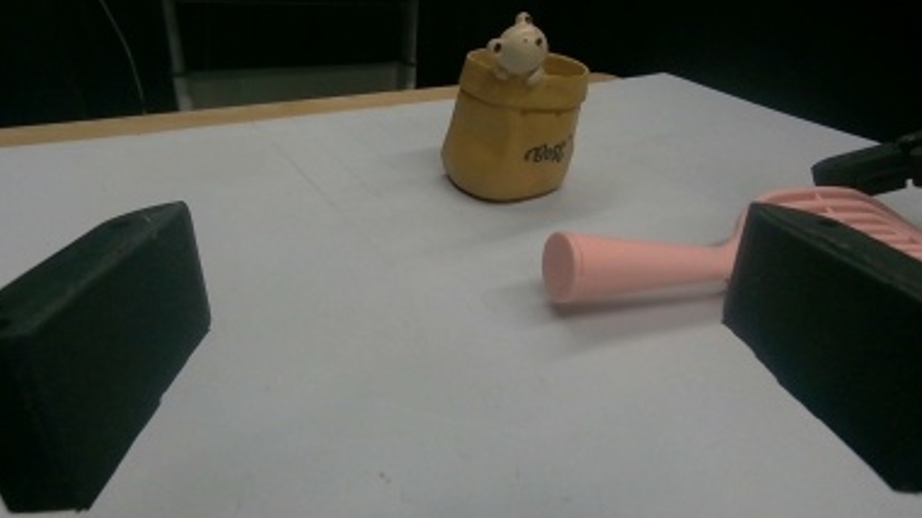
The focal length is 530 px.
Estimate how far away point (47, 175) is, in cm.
29.6
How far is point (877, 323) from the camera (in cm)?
6.3
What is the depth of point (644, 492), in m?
0.163
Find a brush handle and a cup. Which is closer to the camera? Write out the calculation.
Brush handle: pixel (635, 265), depth ≈ 22.3 cm
Cup: pixel (514, 134), depth ≈ 29.7 cm
Depths: 22.3 < 29.7
Answer: brush handle
